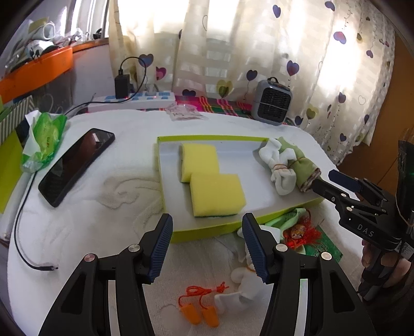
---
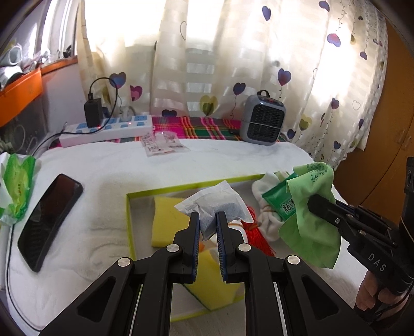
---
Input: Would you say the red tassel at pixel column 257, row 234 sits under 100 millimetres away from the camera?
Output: nope
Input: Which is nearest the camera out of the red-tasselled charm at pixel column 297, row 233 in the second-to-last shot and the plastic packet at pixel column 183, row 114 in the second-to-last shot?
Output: The red-tasselled charm is nearer.
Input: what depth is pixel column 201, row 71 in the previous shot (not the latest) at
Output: Around 426 millimetres.
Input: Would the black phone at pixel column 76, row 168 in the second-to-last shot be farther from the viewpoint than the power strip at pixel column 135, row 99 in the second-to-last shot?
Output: nope
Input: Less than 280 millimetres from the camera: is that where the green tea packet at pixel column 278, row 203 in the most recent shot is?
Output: yep
